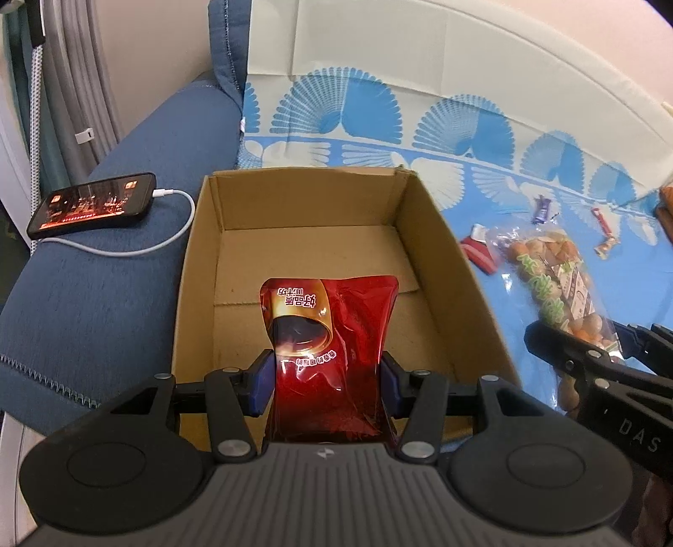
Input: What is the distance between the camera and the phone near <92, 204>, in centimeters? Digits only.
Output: 25.8
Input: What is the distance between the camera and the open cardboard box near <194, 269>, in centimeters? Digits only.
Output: 29.4
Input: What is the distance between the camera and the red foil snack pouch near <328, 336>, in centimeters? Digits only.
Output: 15.1
